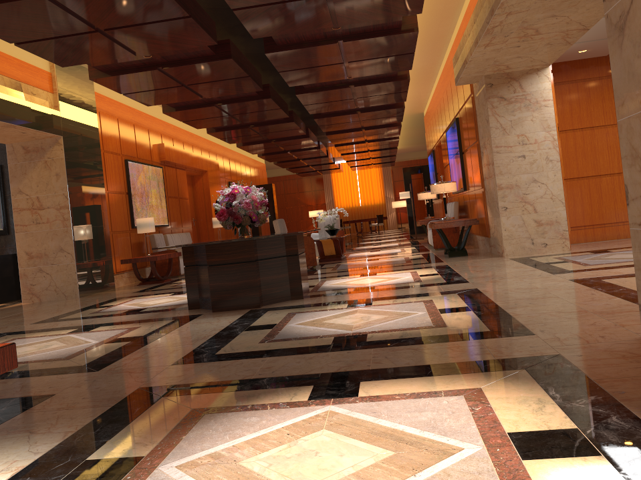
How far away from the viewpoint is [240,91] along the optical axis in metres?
10.4

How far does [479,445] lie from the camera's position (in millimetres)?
2059

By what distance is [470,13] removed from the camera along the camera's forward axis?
9.17m

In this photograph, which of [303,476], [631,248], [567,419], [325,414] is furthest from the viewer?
[631,248]

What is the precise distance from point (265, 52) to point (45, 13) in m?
3.10

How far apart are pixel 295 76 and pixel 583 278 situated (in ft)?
19.2

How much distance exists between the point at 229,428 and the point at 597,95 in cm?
924

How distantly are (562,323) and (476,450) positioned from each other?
2.11m

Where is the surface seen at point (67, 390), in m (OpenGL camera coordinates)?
(-1.49, -0.88, -3.50)

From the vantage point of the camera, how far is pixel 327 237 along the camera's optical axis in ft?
39.2

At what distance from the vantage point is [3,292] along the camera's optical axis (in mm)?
10506

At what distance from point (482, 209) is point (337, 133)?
761cm

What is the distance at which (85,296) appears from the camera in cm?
1007

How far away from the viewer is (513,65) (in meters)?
8.31

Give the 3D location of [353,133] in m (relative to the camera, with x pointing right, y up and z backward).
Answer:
(0.97, 3.10, -17.15)

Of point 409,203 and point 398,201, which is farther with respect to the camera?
point 398,201

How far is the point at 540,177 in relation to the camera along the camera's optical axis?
8.75 m

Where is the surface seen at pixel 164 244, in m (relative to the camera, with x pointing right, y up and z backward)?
(-3.38, -0.09, -12.84)

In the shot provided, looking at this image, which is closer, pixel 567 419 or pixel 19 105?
pixel 567 419

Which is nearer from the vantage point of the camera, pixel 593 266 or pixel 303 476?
pixel 303 476

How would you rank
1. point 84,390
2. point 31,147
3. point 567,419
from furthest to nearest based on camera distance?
point 31,147 → point 84,390 → point 567,419

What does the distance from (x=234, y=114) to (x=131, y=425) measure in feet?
34.1

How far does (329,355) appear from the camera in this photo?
3662 mm
